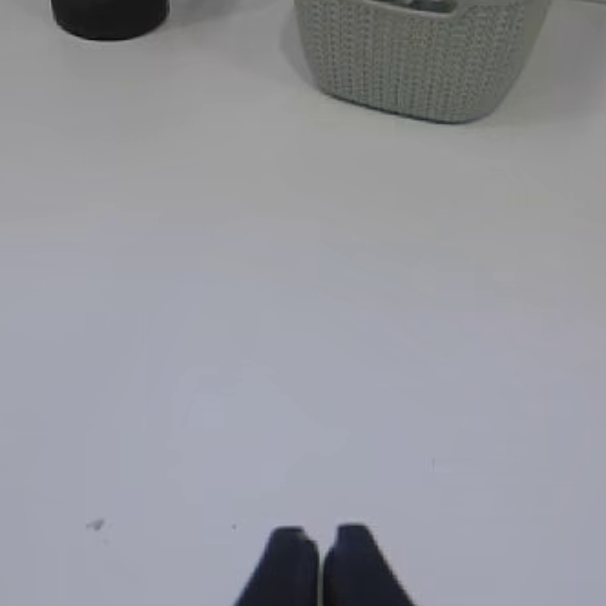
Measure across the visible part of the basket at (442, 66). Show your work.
Actual size ≈ 13.7 cm
Edges: (303, 41), (533, 41)
Apparent size = 533 - 303 = 230 px
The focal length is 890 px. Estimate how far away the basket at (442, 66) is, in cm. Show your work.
Distance = focal length · actual size / apparent size = 890 · 13.7 / 230 = 53.0 cm
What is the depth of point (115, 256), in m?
0.470
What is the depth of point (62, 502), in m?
0.374
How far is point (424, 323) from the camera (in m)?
0.448
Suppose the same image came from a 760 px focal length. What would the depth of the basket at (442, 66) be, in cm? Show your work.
Distance = focal length · actual size / apparent size = 760 · 13.7 / 230 = 45.3 cm
